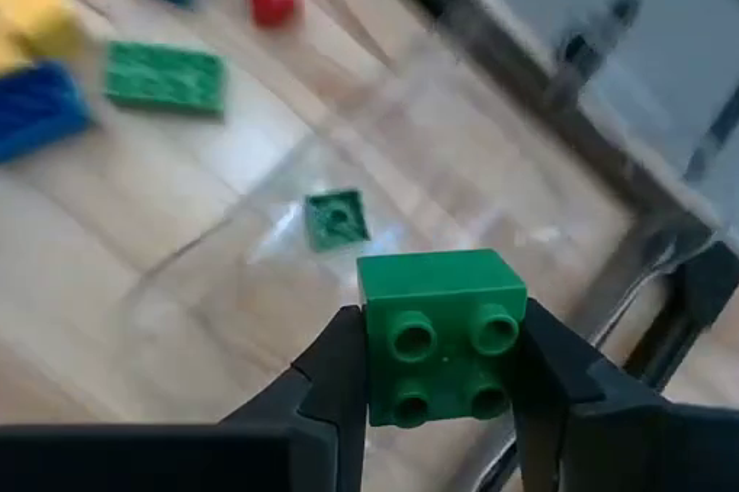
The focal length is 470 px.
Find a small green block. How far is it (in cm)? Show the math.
Pixel: (336, 219)
Endpoints: (306, 225), (363, 213)
Apparent size = sqrt((363 - 306)^2 + (225 - 213)^2) = 58 px
Real size ≈ 3.3 cm
Depth = focal length * real size / apparent size = 470 * 3.3 / 58 = 26.7 cm
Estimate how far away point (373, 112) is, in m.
0.295
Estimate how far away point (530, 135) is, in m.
0.319
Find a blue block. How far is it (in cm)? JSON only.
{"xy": [25, 109], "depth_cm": 23.5}
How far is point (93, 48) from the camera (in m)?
0.263
